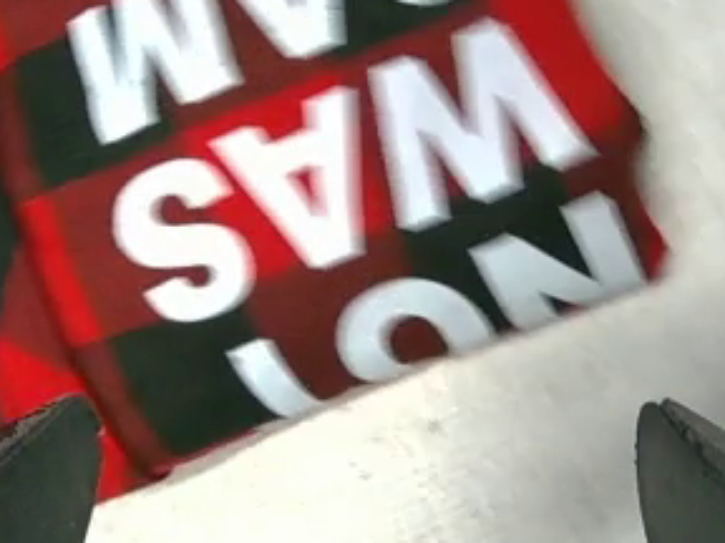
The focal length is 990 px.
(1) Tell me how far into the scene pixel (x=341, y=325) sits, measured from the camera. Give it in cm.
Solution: 22.6
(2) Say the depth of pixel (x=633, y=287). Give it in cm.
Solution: 23.9
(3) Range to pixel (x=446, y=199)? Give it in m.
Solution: 0.216
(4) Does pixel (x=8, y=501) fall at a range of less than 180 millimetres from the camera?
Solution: Yep.
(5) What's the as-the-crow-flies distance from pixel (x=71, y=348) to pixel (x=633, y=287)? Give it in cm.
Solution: 13.6
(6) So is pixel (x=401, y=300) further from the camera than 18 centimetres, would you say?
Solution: Yep.
